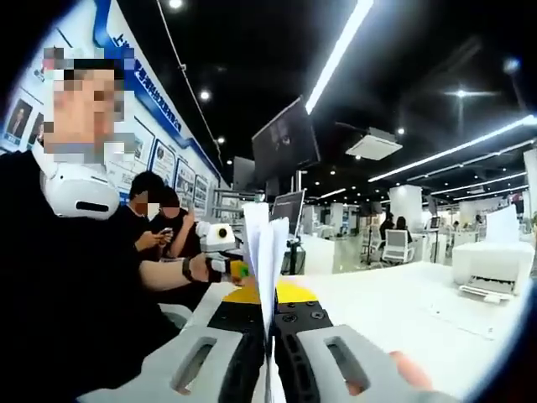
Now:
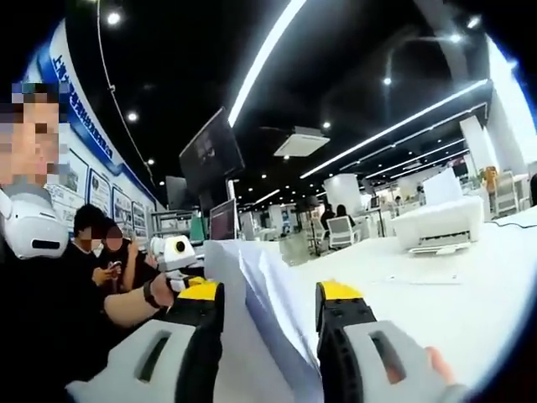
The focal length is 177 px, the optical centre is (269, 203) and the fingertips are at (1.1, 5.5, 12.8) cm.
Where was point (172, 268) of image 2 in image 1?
[212, 250]
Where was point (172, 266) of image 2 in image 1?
[212, 248]
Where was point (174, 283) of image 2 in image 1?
[214, 262]
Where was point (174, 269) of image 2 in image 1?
[214, 251]
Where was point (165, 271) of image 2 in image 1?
[206, 252]
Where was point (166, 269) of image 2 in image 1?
[206, 250]
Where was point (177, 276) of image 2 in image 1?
[218, 257]
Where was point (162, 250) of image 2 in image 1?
[206, 233]
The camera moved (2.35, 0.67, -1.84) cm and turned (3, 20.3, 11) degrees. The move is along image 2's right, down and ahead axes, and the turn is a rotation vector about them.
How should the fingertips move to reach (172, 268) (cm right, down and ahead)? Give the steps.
Match in image 1: (212, 250)
Lens distortion: too large to triangulate
Depth ≈ 27.8 cm
Right of the camera ≈ -17.9 cm
Down from the camera ≈ 12.0 cm
From the fingertips = (right, down, depth) - fingertips = (-17.9, 12.0, 27.8) - (1.1, 5.5, 12.8) = (-19.0, 6.5, 15.0) cm
Would the fingertips close on that exact spot? no
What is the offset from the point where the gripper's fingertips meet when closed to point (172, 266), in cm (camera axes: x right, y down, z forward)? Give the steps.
Match in image 1: (212, 248)
Lens distortion: too large to triangulate
Depth ≈ 27.9 cm
Right of the camera ≈ -17.9 cm
Down from the camera ≈ 11.7 cm
From the fingertips = (right, down, depth) - fingertips = (-17.9, 11.7, 27.9) - (1.1, 5.5, 12.8) = (-19.0, 6.2, 15.1) cm
Would the fingertips close on that exact spot? no
